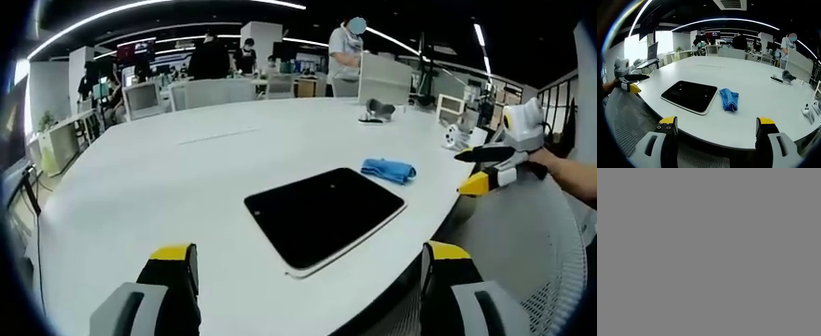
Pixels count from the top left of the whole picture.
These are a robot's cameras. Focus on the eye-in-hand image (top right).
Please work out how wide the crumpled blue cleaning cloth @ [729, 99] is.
5.8 centimeters
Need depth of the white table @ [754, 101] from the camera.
24.8 centimeters
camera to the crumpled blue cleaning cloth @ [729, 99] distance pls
21.8 centimeters
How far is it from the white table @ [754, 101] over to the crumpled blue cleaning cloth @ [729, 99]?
11.5 centimeters
